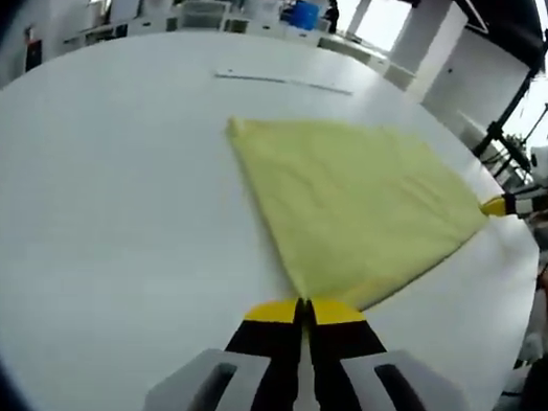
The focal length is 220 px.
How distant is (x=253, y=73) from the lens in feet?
1.166

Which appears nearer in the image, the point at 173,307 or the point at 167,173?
the point at 173,307

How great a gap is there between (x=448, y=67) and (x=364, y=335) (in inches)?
217.23

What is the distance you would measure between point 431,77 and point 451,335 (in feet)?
15.912

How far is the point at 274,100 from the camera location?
11.59 inches

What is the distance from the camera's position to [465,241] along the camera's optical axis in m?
0.194

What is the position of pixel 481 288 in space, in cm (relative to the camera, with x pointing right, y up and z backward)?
(22.5, -9.5, -15.1)

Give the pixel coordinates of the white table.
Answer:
(86, 200)

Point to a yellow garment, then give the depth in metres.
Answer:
(358, 200), 0.188 metres

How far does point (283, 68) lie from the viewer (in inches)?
16.66

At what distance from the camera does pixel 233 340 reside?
7.5 centimetres

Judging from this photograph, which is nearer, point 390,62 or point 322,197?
point 322,197

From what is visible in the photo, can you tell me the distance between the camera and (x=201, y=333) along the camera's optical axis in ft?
0.330

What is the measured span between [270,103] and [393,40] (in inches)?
214.28

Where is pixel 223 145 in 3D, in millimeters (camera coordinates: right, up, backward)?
(-49, 56, -202)

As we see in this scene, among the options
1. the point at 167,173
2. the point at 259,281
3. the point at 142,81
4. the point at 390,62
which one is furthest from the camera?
the point at 390,62

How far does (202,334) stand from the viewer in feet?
0.329

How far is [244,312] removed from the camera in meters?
0.114

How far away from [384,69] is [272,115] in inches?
124.68
